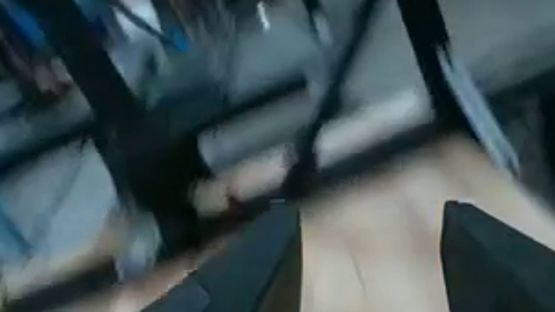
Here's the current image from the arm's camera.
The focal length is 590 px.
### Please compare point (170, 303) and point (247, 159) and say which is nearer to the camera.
point (170, 303)

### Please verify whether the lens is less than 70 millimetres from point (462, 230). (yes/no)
no

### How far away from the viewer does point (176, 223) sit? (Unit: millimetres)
about 716 millimetres

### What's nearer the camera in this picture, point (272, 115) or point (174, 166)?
point (174, 166)

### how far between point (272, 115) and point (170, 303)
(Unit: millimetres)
about 975 millimetres

